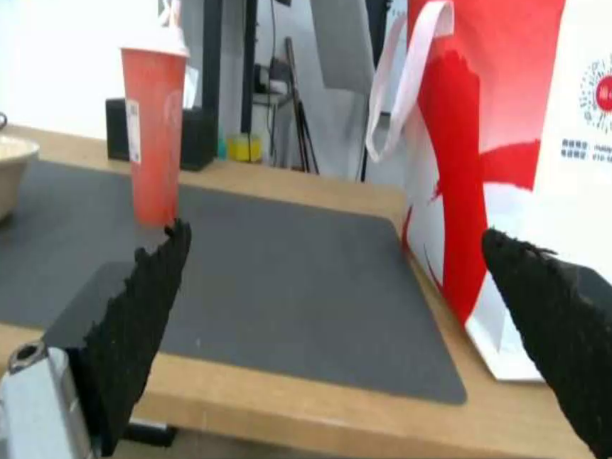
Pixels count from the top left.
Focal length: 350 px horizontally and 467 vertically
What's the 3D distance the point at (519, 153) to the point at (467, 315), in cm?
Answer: roughly 12.1cm
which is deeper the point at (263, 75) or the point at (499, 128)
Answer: the point at (263, 75)
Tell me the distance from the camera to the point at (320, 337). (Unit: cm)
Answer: roughly 33.3cm
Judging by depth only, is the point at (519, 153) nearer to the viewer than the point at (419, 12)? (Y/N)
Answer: Y
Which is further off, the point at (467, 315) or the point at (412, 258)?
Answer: the point at (412, 258)
